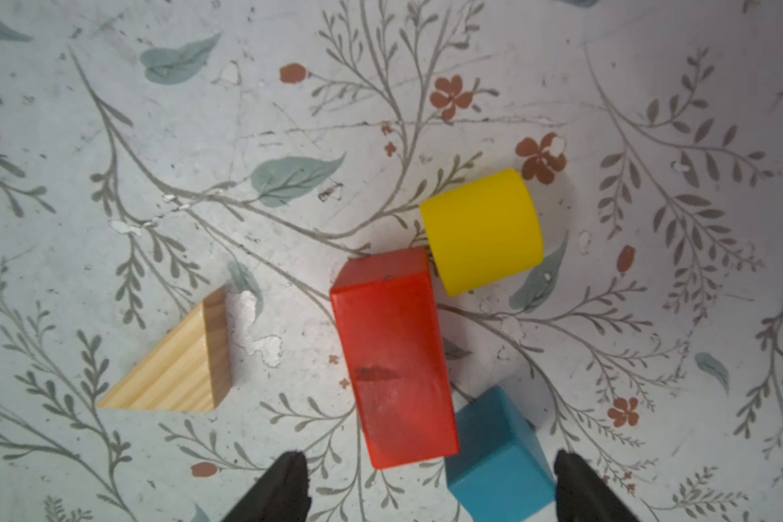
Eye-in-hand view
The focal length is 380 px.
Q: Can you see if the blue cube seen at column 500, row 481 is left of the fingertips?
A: nope
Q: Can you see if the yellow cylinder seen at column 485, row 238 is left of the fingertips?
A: nope
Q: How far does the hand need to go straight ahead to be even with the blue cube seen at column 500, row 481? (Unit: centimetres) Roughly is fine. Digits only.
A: 2
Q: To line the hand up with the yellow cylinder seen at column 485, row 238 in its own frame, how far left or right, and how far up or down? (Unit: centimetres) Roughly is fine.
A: 2 right, 5 up
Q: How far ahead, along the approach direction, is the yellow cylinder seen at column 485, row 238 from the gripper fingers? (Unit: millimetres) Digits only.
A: 36
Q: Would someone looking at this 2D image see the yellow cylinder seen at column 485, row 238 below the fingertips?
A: nope
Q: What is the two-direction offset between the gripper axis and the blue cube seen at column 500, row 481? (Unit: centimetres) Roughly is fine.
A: 2 right, 3 down
